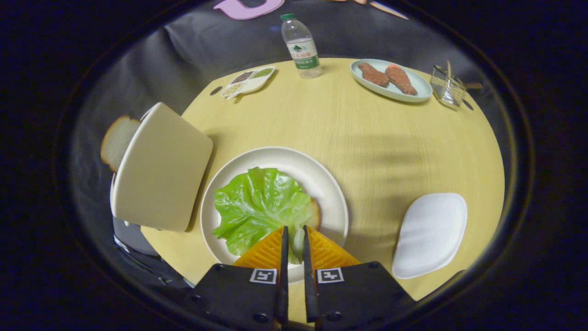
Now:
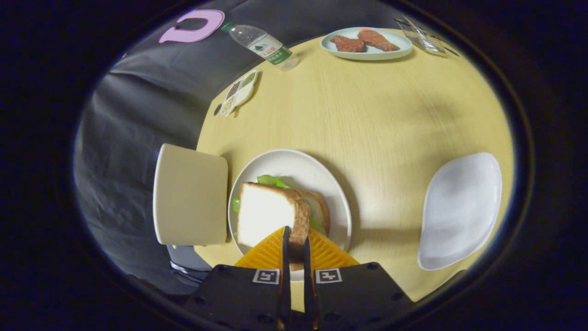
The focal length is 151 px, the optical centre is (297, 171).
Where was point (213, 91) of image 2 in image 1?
[219, 72]
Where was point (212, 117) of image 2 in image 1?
[207, 96]
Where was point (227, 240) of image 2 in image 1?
[187, 229]
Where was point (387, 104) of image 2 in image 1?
[390, 137]
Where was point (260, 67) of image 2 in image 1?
[279, 65]
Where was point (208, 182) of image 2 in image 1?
[187, 161]
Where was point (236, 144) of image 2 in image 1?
[228, 130]
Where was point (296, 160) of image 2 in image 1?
[301, 162]
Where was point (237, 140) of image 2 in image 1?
[230, 126]
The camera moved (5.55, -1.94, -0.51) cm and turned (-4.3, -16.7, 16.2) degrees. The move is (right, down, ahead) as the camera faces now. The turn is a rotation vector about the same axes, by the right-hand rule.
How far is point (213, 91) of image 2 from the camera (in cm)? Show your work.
Same point in image 1: (219, 72)
Lens distortion: too large to triangulate
Depth by eye: about 58.1 cm
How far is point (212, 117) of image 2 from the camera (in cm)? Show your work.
Same point in image 1: (207, 96)
Lens distortion: too large to triangulate
Depth by eye: about 49.7 cm
